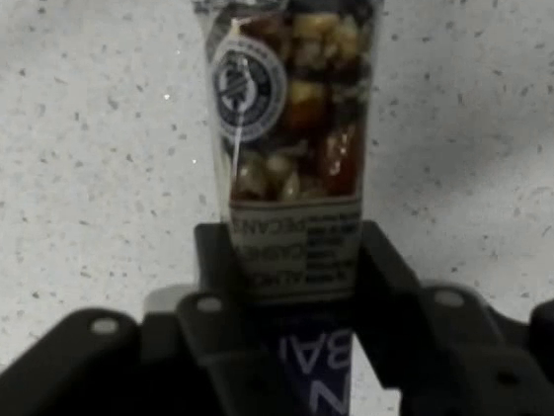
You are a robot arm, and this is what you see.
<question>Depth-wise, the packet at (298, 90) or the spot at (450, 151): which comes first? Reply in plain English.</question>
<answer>I'd say the packet at (298, 90).</answer>
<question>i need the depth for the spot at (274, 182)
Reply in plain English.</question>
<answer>Roughly 14.4 centimeters from the viewpoint.</answer>
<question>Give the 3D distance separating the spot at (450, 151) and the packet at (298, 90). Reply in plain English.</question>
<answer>It comes to 13.1 centimeters.</answer>
